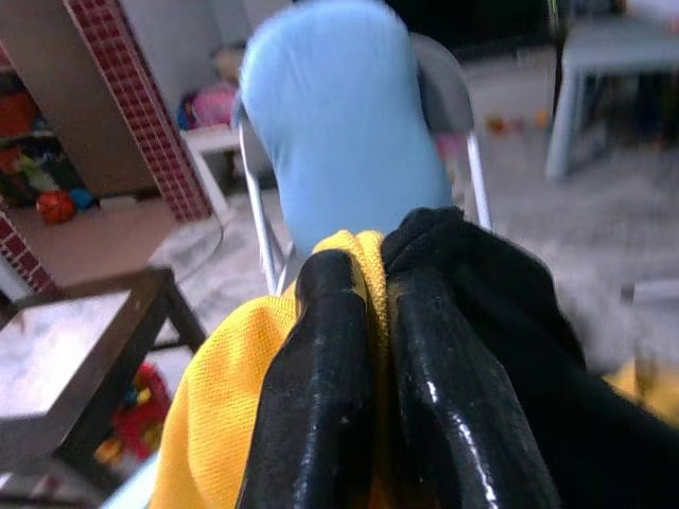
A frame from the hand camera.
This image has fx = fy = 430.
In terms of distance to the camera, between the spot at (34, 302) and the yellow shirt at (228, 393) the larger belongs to the spot at (34, 302).
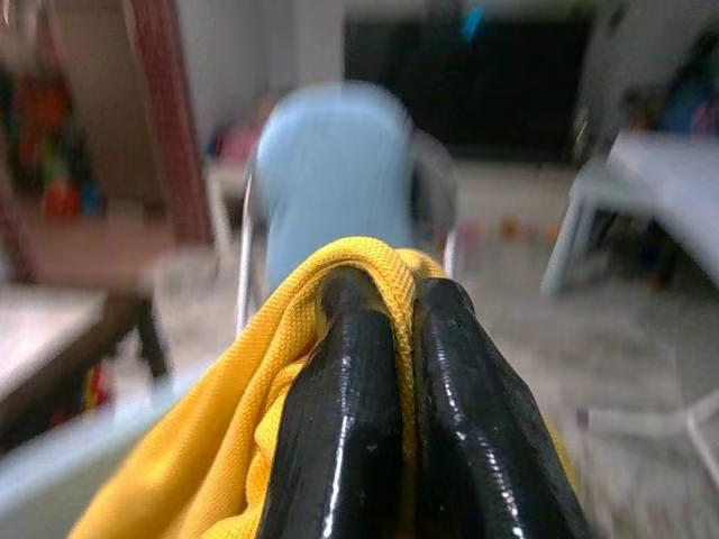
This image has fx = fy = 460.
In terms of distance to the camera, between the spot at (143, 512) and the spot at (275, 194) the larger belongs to the spot at (275, 194).
